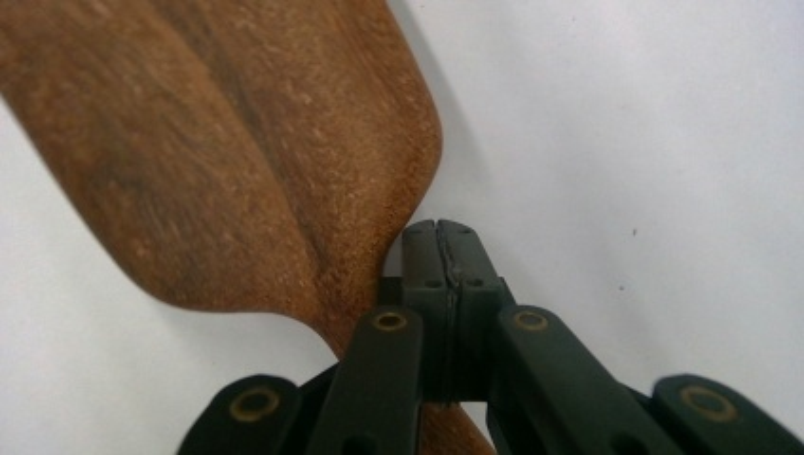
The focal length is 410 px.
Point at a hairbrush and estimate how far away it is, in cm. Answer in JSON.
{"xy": [219, 150], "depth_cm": 9.9}
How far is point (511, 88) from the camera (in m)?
0.121
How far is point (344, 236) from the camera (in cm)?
10.0
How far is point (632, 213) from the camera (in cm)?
12.0
